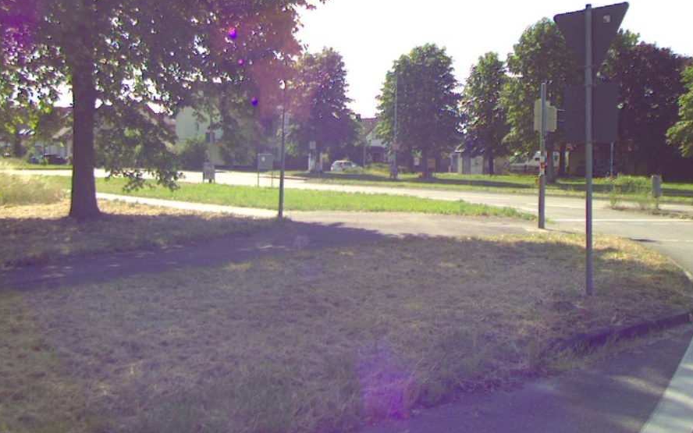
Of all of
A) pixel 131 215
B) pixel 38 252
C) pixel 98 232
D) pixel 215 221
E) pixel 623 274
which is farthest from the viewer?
pixel 131 215

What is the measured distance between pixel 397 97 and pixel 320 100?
9.22 meters

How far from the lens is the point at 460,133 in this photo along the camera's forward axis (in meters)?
64.9

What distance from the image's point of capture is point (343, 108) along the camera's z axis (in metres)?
69.2

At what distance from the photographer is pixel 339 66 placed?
227 feet

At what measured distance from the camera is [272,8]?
679 inches

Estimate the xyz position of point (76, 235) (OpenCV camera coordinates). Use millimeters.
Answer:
(-5619, 377, 15669)

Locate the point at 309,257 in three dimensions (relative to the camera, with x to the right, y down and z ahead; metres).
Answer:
(-0.58, 0.59, 11.67)

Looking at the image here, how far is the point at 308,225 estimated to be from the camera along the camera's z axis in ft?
62.3

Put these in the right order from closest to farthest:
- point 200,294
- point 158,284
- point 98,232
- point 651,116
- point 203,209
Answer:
point 200,294
point 158,284
point 98,232
point 203,209
point 651,116

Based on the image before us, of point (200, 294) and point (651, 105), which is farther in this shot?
point (651, 105)

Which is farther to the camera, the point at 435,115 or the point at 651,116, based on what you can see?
the point at 651,116

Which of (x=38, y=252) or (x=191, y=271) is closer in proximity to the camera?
(x=191, y=271)

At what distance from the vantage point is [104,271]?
10.9m

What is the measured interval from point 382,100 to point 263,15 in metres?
46.8

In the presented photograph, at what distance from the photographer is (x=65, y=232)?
1728 cm

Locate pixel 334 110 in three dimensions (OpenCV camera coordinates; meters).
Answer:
(-1.14, -9.09, 68.61)

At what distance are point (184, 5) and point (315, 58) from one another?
53904 mm

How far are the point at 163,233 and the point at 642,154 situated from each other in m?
61.8

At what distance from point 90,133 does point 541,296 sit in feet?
47.4

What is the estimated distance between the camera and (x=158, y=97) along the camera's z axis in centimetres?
1997

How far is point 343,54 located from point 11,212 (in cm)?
5062

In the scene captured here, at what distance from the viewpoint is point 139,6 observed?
14.9 m
